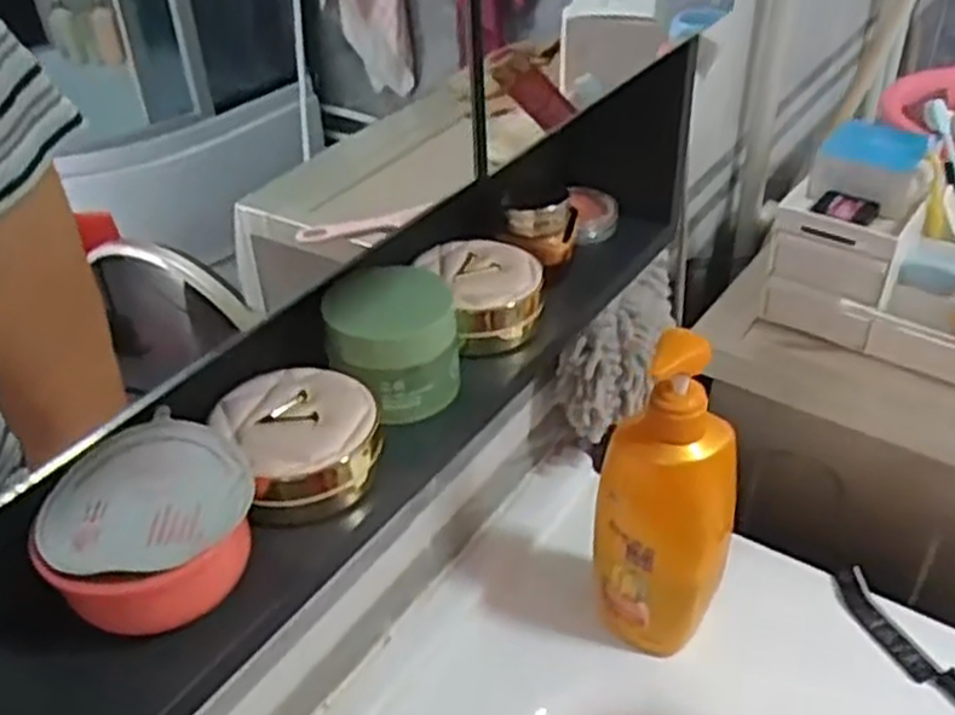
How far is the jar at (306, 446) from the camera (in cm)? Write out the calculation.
Opposite edges: (208, 424), (380, 424)
Real span ≈ 7.6 cm
Span in the image = 380 - 208 = 172 px
Focal length ≈ 900 px
Depth = focal length * real span / span in the image = 900 * 7.6 / 172 = 39.8 cm
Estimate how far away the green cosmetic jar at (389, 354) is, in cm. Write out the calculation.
Opposite edges: (389, 265), (389, 425)
Real span ≈ 7.7 cm
Span in the image = 425 - 265 = 160 px
Depth = focal length * real span / span in the image = 900 * 7.7 / 160 = 43.3 cm
